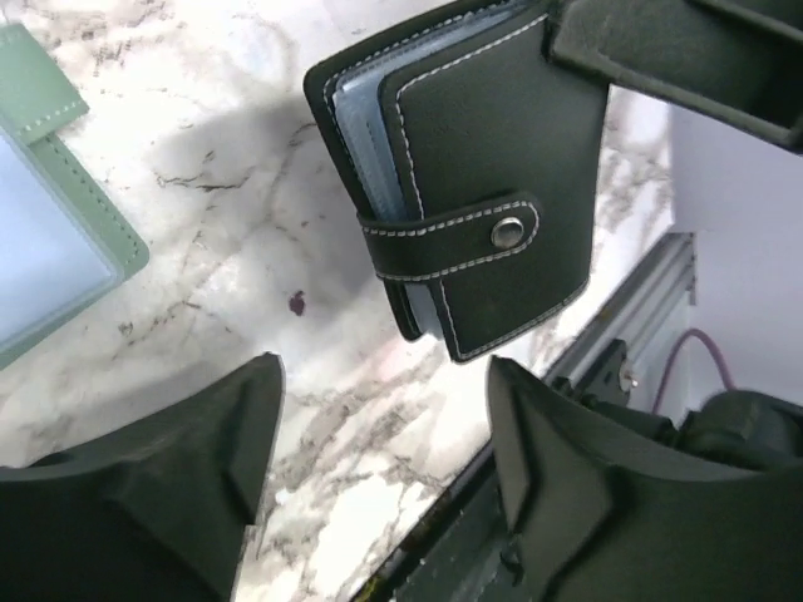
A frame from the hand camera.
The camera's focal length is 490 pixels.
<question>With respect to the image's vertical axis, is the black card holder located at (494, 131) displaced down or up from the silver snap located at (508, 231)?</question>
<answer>up</answer>
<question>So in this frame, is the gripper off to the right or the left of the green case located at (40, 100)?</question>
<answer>right</answer>
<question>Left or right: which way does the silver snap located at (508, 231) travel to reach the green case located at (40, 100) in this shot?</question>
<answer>left</answer>
